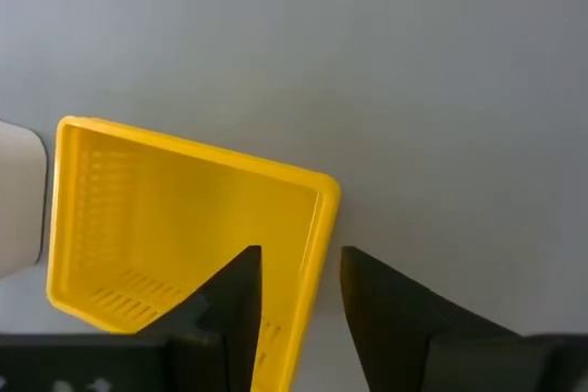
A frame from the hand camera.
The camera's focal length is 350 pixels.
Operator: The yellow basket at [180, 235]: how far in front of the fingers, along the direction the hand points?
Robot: 14.3cm
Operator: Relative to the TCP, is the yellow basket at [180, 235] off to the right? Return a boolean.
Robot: false
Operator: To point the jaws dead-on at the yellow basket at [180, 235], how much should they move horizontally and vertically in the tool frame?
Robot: left 7.8cm and down 6.1cm
